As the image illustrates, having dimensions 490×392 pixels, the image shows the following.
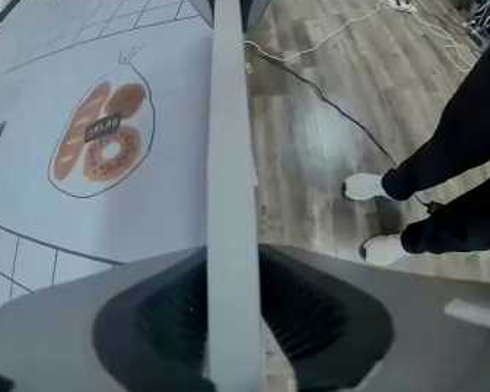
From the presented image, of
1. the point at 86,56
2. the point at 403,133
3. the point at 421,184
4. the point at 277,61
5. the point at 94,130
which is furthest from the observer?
the point at 277,61

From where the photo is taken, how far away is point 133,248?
6.68 inches

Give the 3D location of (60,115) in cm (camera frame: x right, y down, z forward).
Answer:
(-23.7, -9.1, 21.5)

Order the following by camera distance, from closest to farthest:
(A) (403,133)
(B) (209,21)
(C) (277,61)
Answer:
(B) (209,21) → (A) (403,133) → (C) (277,61)

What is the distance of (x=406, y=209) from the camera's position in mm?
871

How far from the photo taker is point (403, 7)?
1.085 m

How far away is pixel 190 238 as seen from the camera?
0.555ft

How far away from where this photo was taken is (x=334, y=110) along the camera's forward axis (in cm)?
100.3

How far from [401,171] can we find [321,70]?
2.377 feet

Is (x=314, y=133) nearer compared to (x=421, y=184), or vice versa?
(x=421, y=184)

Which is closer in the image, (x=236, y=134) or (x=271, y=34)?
(x=236, y=134)

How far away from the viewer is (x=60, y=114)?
0.215 metres

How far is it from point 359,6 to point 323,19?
37.6cm

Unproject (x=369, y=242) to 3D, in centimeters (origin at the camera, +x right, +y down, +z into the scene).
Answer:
(48.8, 20.0, 83.8)

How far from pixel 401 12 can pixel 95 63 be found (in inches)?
80.08

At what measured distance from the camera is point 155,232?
0.563ft

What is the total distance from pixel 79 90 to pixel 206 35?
0.185 meters

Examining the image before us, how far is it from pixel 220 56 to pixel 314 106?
104.0 cm

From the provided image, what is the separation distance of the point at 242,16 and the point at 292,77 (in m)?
1.073

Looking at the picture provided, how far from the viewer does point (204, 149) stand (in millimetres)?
185

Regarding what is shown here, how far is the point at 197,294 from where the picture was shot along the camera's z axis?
9.4 cm

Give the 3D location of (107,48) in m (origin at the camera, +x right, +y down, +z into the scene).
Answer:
(-0.202, -0.205, 0.236)

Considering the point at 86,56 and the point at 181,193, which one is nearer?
the point at 181,193
